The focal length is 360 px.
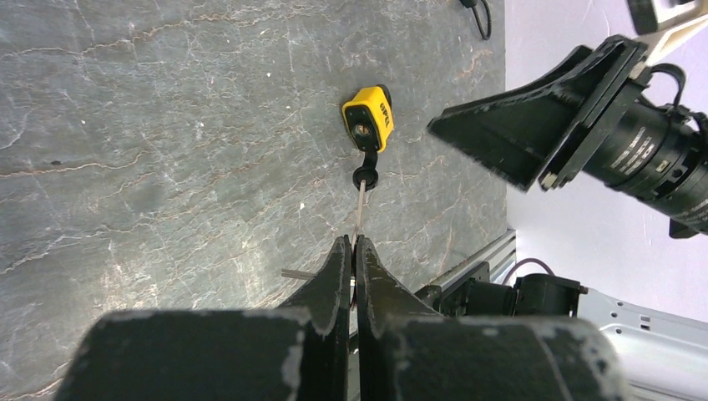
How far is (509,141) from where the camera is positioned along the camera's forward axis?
0.241 meters

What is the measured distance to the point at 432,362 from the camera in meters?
0.031

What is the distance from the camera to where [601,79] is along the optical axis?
20.6cm

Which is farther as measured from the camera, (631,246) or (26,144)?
(631,246)

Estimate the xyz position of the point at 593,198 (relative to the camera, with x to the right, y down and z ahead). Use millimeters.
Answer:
(442, -7, 680)

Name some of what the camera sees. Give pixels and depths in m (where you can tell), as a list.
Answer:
- padlock (370, 115): 0.301 m
- key (359, 213)

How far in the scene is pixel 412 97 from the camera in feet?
1.337

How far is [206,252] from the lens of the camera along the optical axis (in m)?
0.215

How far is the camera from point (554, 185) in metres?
0.241

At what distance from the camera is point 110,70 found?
17.2cm

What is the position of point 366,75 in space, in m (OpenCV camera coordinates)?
(0.006, -0.118, 0.336)

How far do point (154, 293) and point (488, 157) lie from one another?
221mm

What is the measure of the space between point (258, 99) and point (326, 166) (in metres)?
0.080

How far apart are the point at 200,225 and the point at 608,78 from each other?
0.813 ft

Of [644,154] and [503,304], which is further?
[503,304]

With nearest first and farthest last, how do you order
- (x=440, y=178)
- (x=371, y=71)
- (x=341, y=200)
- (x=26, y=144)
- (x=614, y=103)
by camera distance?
(x=26, y=144)
(x=614, y=103)
(x=341, y=200)
(x=371, y=71)
(x=440, y=178)

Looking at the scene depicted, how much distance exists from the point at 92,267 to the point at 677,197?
34.1 cm

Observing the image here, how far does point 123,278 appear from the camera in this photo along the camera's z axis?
0.180 m
